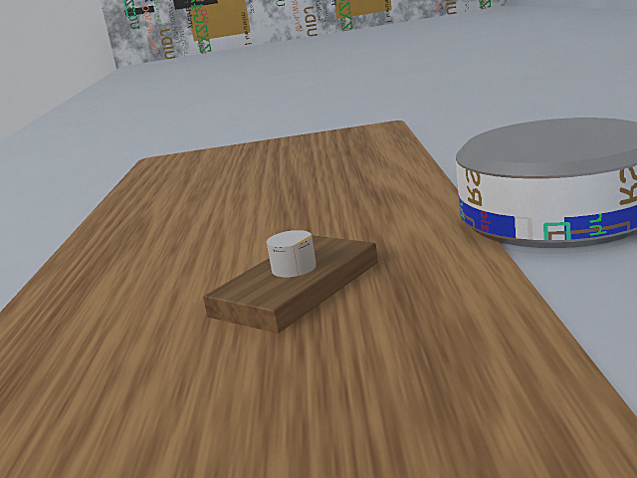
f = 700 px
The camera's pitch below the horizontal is 20°.
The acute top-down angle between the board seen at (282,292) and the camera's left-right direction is 53°.
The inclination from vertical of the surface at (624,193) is 0°.
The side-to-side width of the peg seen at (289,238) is 1.8 cm.
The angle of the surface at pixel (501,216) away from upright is 0°.
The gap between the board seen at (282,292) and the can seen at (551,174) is 4.4 cm.
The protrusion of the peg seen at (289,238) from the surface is 1.2 cm.
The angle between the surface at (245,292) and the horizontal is 0°.
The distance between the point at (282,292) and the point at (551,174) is 11.1 cm.
